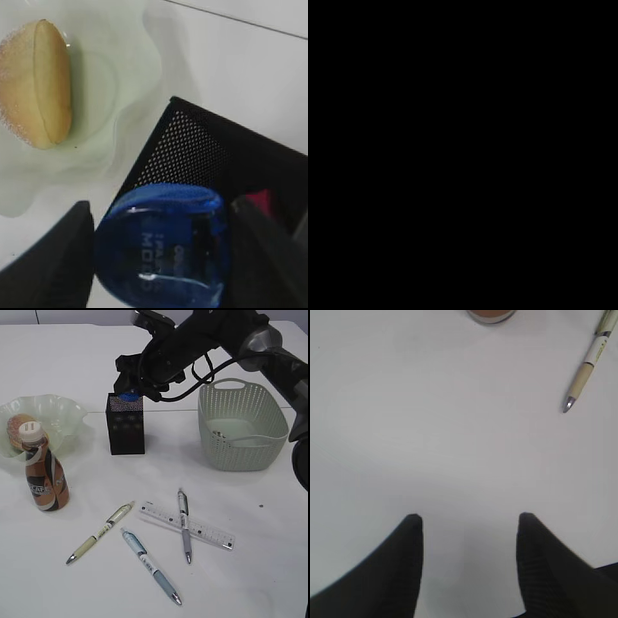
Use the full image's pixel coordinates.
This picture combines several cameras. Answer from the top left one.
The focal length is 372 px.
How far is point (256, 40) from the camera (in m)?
0.282
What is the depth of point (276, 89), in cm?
26.2
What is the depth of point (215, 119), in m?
0.157
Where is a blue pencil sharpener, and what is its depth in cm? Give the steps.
Location: (162, 248)
Edges: (94, 241), (229, 254)
Apparent size = sqrt((229 - 94)^2 + (254 - 241)^2) = 136 px
Physical size ≈ 4.0 cm
Depth = focal length * physical size / apparent size = 372 * 4.0 / 136 = 10.9 cm
